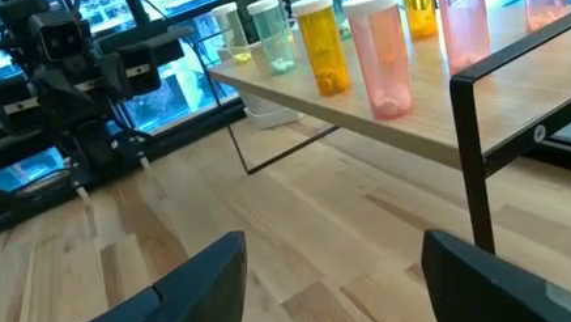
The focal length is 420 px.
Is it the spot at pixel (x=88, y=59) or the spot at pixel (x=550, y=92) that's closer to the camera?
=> The spot at pixel (x=550, y=92)
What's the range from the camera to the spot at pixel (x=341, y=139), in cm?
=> About 57.4 centimetres
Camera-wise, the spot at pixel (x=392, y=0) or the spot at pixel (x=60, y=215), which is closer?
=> The spot at pixel (x=392, y=0)
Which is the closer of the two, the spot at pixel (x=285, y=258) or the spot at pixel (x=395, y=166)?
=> The spot at pixel (x=285, y=258)
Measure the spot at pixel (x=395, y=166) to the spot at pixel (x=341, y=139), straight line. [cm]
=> About 12.1 centimetres
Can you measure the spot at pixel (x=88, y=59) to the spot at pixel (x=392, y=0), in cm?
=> About 45.2 centimetres
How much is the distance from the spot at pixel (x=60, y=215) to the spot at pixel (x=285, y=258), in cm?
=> About 42.5 centimetres
